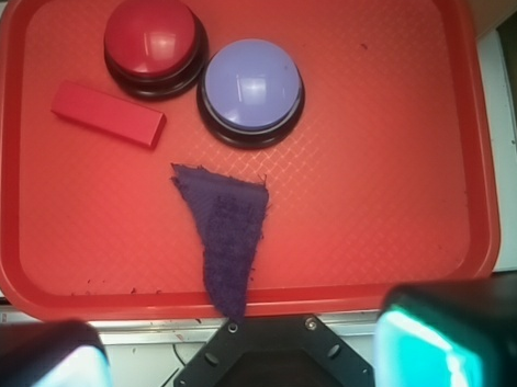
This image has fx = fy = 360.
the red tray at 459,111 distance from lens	308 mm.
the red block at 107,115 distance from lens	289 mm.
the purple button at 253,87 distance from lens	270 mm.
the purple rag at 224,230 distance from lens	279 mm.
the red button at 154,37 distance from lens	274 mm.
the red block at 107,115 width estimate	30 mm.
